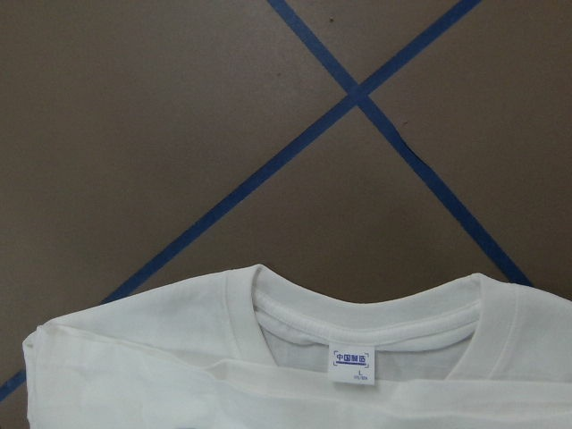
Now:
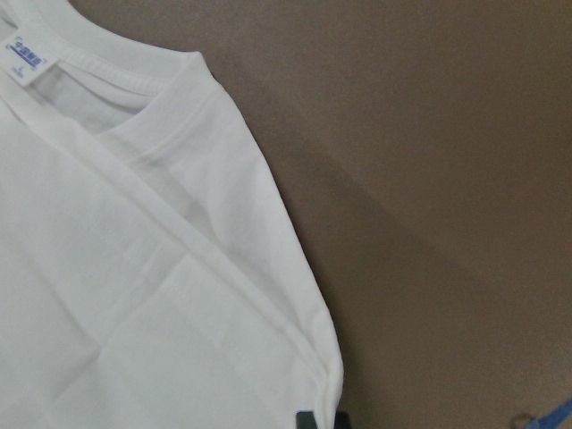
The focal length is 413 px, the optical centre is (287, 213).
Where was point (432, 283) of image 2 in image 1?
out of view
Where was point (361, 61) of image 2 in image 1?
out of view
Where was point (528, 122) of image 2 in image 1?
out of view
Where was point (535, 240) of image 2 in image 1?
out of view
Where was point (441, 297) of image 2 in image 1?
out of view
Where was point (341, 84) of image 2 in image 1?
out of view
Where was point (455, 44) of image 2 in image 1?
out of view
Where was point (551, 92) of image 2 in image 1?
out of view
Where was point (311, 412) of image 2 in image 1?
out of view
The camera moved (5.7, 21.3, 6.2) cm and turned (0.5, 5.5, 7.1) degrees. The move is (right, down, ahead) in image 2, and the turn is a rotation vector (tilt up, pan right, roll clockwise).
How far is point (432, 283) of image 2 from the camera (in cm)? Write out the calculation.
Match in image 1: out of view, so can't triangulate
Estimated depth ≈ 19.9 cm
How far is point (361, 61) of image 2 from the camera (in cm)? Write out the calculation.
Match in image 1: out of view, so can't triangulate
Estimated depth ≈ 21.2 cm
